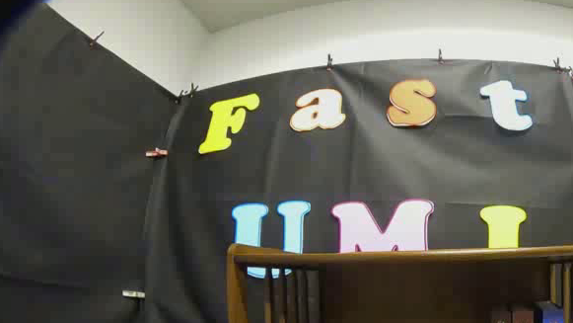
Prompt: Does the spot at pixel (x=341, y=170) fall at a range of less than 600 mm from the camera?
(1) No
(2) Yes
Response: 1

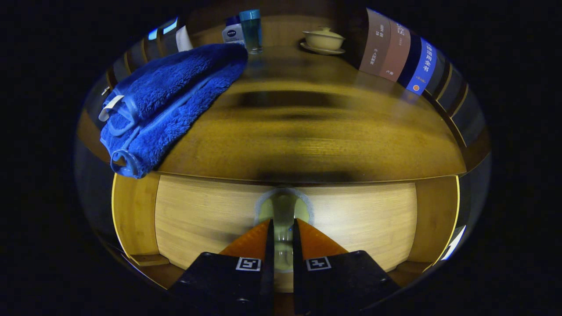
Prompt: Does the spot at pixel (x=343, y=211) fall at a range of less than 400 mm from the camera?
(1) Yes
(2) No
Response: 1

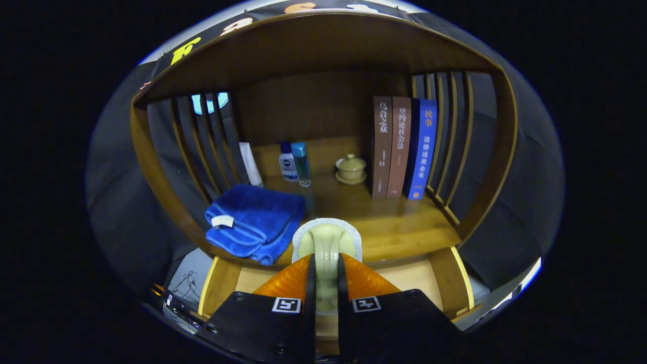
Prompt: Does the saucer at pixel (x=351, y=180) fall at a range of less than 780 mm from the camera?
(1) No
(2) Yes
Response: 2

